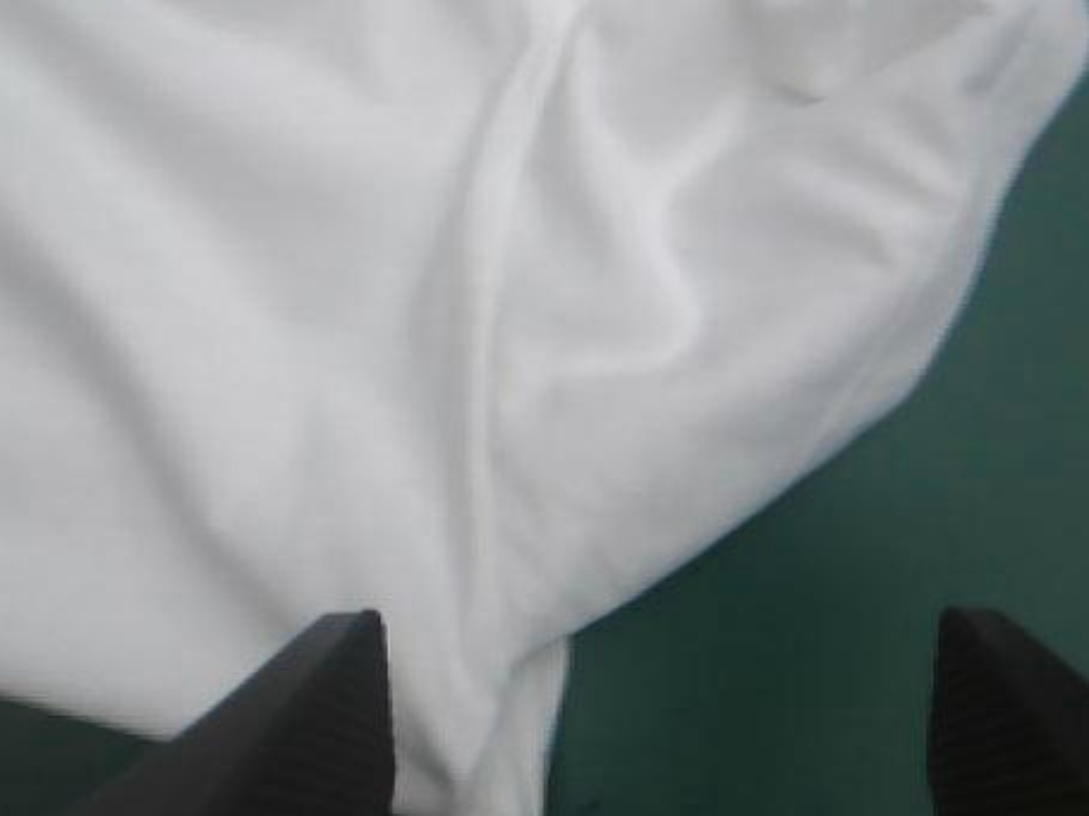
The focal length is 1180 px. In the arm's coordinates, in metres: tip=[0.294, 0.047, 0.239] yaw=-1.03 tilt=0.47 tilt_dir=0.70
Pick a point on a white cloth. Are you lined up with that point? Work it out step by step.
White cloth: at (410, 242)
Going straight down, the gripper lands at: (694, 585)
Gap right in the picture ≈ -0.071 m
Gap up in the picture ≈ 0.081 m
Picture right, in the arm's axes = (cos(yaw), sin(yaw)) = (cos(-1.03), sin(-1.03)) = (0.515, -0.857)
Picture up, in the arm's axes = (-sin(yaw), cos(yaw)) = (0.857, 0.515)
Move = gap right × picture right + gap up × picture up = -0.071 × (0.515, -0.857) + 0.081 × (0.857, 0.515) = (0.033, 0.103) m
Target = tip + move = (0.294, 0.047) + (0.033, 0.103) = (0.327, 0.150) m
Distance to move = √(0.033² + 0.103²) = 0.108 m
Lined up (within 0.02 m)? 0.108 ≥ 0.02, so no
